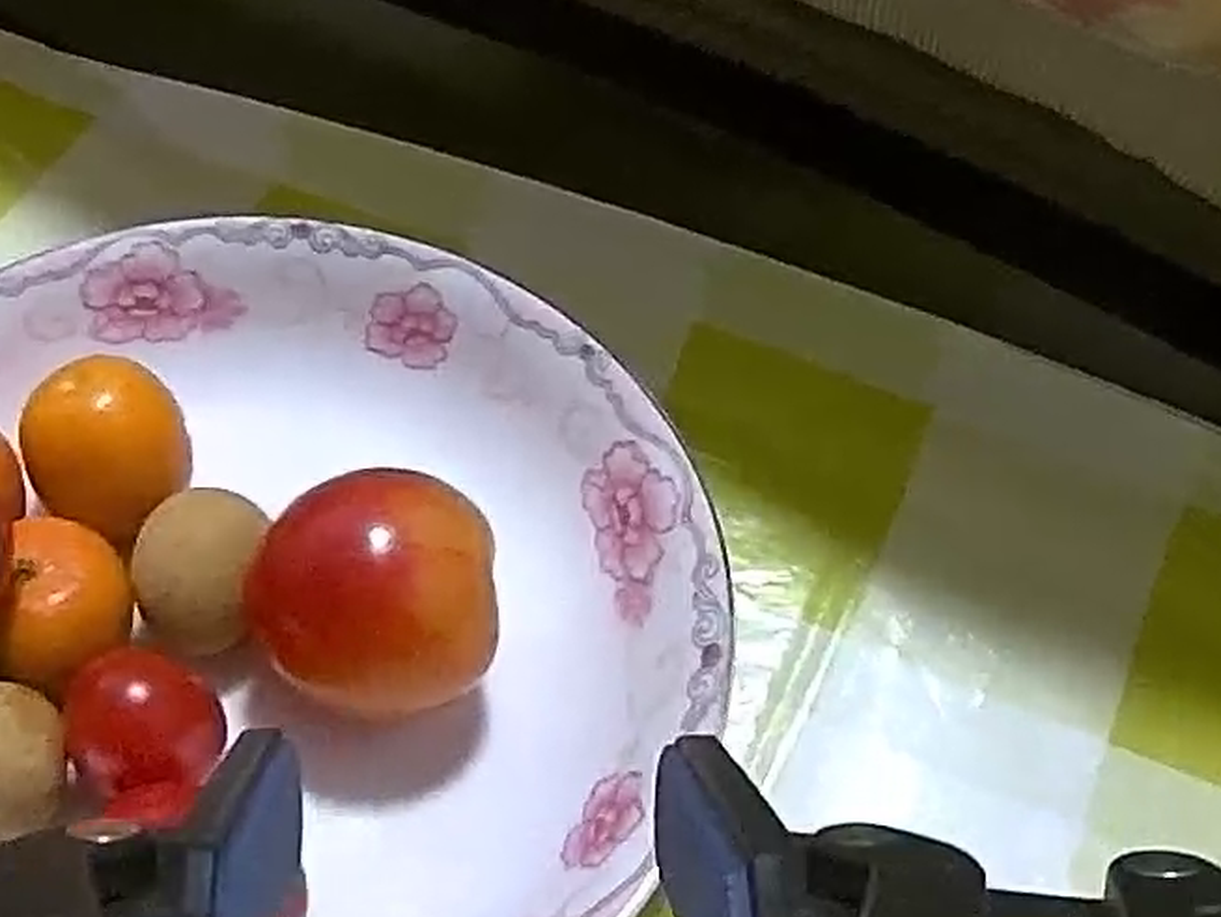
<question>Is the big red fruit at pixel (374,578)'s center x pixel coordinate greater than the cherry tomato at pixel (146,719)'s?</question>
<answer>Yes.</answer>
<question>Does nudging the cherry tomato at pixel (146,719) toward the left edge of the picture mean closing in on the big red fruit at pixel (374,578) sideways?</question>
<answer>No.</answer>
